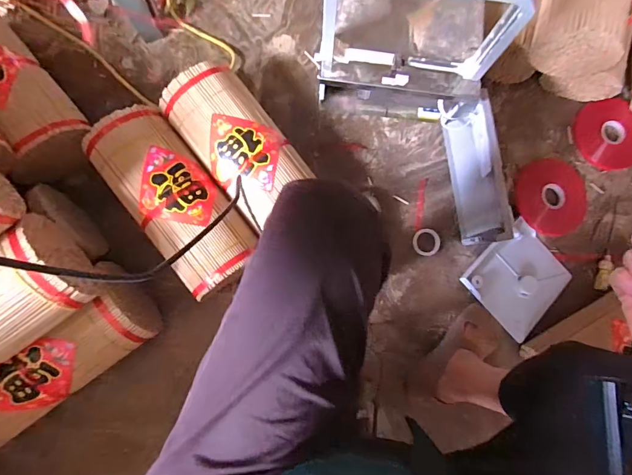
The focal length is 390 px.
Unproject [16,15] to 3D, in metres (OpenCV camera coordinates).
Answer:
(-0.556, -0.419, 0.782)

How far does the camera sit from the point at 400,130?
765 millimetres

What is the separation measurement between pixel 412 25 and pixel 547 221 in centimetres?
46.2

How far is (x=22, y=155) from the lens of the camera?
64.9 cm

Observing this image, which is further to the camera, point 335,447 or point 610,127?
point 610,127

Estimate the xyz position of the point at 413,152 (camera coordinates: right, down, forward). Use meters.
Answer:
(0.200, -0.172, 0.762)

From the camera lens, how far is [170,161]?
0.653 metres

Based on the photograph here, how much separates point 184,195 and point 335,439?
0.454 m

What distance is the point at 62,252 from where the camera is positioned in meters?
0.614

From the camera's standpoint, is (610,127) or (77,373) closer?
(77,373)

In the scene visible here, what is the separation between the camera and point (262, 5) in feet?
2.584

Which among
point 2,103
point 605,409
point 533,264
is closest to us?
point 605,409

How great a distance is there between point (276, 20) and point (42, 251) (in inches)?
22.89

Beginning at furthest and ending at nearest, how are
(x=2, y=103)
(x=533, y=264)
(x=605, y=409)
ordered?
(x=533, y=264) → (x=2, y=103) → (x=605, y=409)

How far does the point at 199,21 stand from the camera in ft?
2.555

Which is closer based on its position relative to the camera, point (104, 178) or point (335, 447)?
point (335, 447)

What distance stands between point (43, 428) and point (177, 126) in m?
0.556

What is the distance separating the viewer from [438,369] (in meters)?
0.675

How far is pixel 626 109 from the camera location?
75.5 cm

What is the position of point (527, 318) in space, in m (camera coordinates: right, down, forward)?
(0.412, 0.157, 0.721)

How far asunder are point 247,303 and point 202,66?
51.3cm

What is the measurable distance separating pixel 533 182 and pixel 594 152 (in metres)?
0.186

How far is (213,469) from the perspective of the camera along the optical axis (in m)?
0.305
